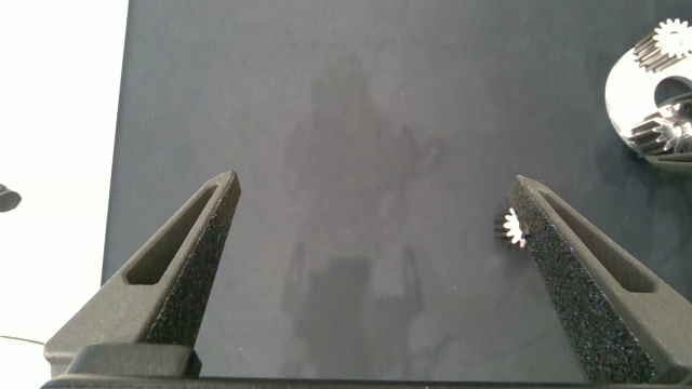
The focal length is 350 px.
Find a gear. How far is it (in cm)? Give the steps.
Location: (662, 135)
Endpoints: (659, 107), (663, 153)
Apparent span = √((663 - 659)² + (153 - 107)²) = 46 px
Physical span ≈ 4.6 cm
Depth = focal length × physical span / apparent span = 350 × 4.6 / 46 = 35.0 cm
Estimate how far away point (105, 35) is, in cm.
39.1
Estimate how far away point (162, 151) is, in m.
0.369
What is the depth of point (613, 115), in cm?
36.5
